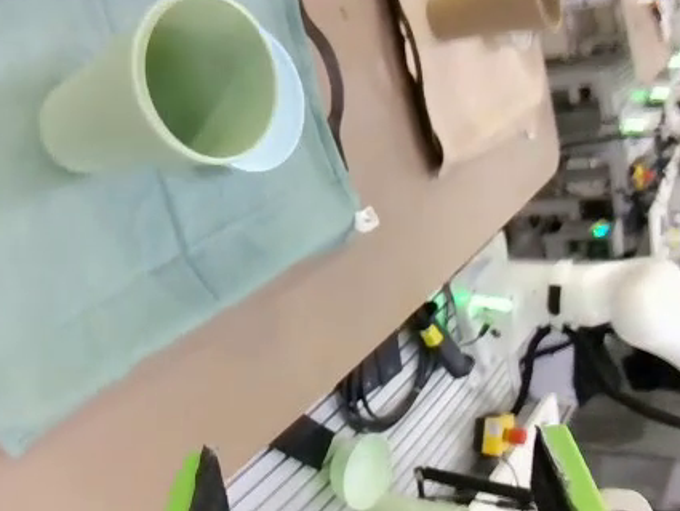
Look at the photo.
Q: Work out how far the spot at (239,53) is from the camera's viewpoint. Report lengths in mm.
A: 296 mm
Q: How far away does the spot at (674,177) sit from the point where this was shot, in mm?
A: 2411 mm
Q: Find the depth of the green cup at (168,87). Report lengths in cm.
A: 32.4 cm
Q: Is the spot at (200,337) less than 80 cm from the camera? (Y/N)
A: Y
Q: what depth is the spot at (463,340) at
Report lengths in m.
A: 1.054 m
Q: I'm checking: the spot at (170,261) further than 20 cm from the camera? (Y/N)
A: Y
